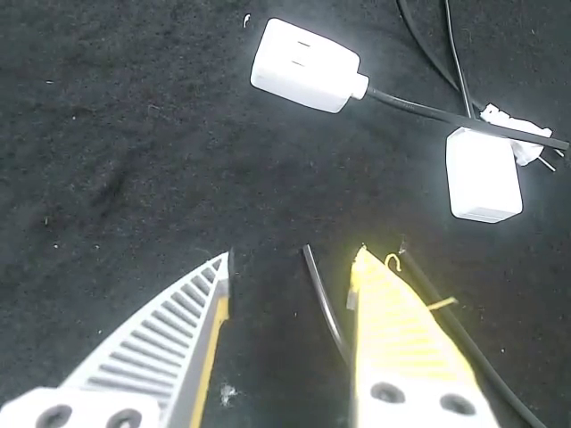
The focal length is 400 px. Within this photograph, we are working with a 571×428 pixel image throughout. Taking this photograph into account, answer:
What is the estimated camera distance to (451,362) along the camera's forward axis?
83 millimetres

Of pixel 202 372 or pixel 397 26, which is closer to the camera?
pixel 202 372

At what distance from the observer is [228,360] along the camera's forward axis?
169 millimetres

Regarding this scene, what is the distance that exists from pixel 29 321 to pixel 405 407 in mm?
145

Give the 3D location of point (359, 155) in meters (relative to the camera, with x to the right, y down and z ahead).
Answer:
(0.044, -0.027, 0.212)

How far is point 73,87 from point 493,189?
0.678 ft

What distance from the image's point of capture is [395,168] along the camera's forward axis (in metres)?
0.215

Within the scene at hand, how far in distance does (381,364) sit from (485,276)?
15.1cm

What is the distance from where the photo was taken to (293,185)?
199 mm

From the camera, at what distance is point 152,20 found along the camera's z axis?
20.8cm

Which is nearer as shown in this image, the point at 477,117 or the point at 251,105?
the point at 251,105

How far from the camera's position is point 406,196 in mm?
212

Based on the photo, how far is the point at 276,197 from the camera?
0.639ft

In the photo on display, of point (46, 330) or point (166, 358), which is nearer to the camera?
point (166, 358)

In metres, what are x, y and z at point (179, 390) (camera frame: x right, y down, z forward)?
(-0.018, 0.034, 0.077)

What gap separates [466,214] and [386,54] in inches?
4.01

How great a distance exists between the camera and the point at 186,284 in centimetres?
10.8

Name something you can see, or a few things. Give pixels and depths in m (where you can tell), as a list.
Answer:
- small plug (525, 145): 0.227 m
- thin black cable (323, 308)
